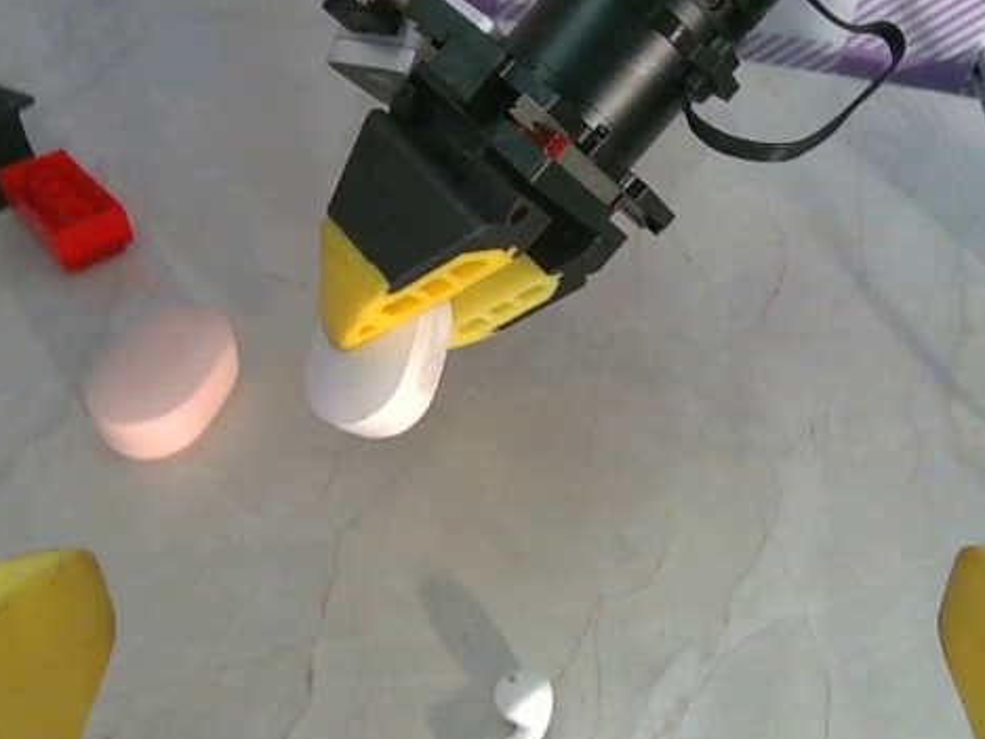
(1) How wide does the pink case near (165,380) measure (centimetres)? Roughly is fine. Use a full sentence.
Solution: The pink case near (165,380) is roughly 6 centimetres across.
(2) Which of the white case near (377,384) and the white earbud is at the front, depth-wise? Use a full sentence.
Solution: Looking at the white case near (377,384) and the white earbud, the camera sits closer to the white earbud.
